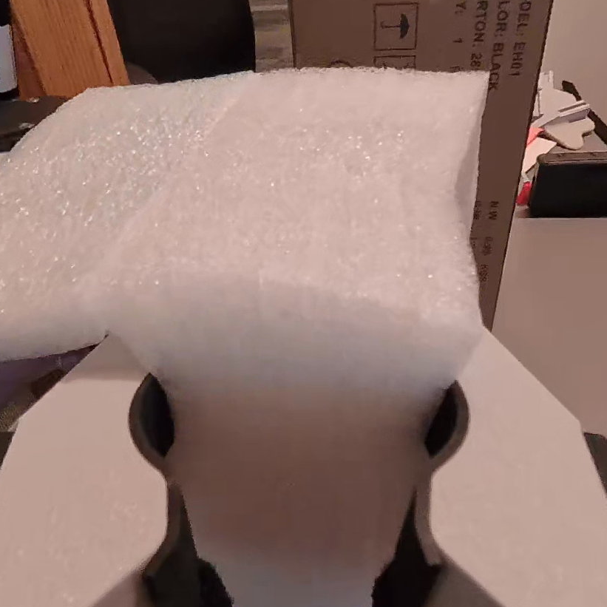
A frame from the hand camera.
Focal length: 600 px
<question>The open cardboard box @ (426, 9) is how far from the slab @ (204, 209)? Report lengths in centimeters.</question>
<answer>24.3</answer>
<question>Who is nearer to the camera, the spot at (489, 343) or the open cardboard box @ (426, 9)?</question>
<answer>spot at (489, 343)</answer>
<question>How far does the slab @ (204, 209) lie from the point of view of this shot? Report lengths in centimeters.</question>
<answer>11.5</answer>
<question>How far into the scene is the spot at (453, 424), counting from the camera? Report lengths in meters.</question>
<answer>0.096</answer>
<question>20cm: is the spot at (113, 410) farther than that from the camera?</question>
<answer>nope</answer>
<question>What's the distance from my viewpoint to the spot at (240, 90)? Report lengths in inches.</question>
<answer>6.5</answer>
